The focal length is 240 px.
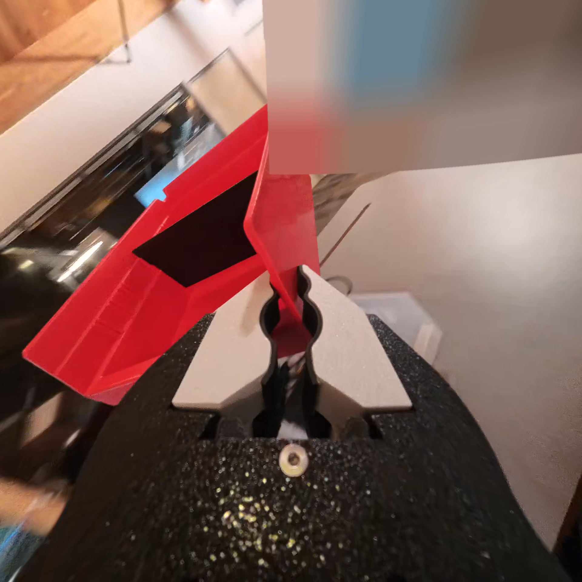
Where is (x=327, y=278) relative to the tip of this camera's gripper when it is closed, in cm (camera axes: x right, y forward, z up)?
(10.2, 52.8, 2.1)

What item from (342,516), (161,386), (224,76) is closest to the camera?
(342,516)

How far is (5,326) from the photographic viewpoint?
299.6cm

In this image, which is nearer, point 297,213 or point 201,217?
point 297,213

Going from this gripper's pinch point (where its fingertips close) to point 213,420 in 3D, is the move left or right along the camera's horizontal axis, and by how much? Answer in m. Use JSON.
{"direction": "left", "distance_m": 0.019}

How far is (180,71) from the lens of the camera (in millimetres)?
3416

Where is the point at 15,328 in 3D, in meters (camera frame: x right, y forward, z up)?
(-3.424, 3.040, -0.462)

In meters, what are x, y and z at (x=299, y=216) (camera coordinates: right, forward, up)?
(0.006, 0.179, 0.054)

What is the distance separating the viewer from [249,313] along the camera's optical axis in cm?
9.5

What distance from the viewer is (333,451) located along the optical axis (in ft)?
0.167

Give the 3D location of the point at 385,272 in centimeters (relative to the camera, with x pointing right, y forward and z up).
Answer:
(20.6, 53.3, 4.1)

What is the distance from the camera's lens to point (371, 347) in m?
0.081

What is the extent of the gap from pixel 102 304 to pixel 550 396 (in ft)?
1.445

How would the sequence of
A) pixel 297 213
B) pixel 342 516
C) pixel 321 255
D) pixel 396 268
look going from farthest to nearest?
pixel 321 255, pixel 396 268, pixel 297 213, pixel 342 516

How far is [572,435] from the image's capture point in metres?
0.216

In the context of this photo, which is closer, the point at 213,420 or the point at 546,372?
the point at 213,420

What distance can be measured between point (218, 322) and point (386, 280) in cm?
48.1

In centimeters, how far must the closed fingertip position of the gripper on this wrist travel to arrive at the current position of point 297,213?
4.7

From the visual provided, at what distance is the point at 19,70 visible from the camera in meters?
2.647

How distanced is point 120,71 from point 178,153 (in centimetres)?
104.7

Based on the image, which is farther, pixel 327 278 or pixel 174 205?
pixel 327 278

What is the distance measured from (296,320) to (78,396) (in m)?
3.241

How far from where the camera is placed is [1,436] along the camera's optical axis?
7.521ft

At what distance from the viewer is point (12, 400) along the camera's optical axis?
8.648ft

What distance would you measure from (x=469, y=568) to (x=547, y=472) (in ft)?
0.935

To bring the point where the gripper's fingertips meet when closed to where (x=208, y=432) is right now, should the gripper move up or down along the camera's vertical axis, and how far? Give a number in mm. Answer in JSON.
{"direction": "down", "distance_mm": 50}

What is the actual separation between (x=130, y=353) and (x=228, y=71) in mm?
4939
